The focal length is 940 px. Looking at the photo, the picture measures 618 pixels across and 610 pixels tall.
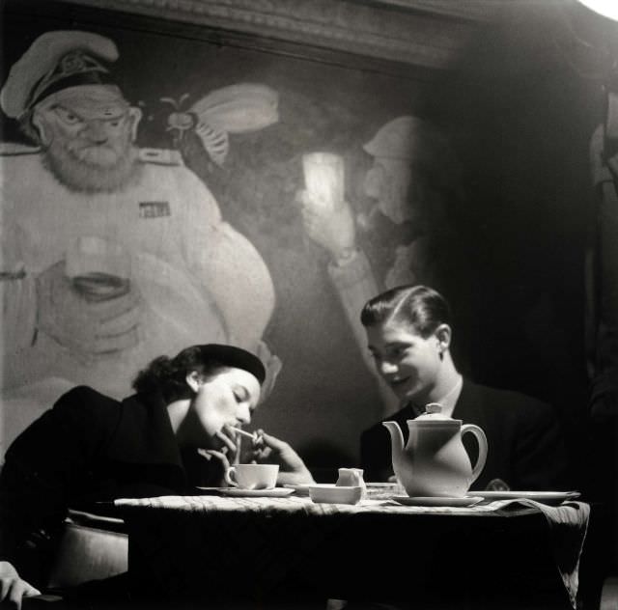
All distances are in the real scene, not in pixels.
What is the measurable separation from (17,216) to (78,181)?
0.26m

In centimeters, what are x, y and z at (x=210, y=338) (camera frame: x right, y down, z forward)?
(-38, 13, 367)

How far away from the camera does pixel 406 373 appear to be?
392 cm

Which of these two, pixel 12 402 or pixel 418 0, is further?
pixel 418 0

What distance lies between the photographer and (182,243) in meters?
3.67

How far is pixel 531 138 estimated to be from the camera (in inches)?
167

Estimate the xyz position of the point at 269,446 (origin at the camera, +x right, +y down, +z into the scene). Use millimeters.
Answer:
(-154, 556, 3676)

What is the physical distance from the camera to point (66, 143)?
356cm

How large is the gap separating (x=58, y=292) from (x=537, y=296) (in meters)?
2.07

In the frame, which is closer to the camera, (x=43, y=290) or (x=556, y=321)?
(x=43, y=290)

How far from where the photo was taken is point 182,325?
3.63m

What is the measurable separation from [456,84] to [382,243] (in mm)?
822

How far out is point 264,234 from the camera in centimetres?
380

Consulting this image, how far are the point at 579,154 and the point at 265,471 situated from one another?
253cm

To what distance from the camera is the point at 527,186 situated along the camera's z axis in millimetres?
4223

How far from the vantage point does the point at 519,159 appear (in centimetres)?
423

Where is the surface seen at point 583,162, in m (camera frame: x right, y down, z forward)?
(1.25, -0.65, 4.26)

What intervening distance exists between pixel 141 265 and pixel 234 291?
0.38 metres

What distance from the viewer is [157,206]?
3.66 meters

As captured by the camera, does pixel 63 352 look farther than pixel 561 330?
No

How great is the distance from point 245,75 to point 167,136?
0.43 meters
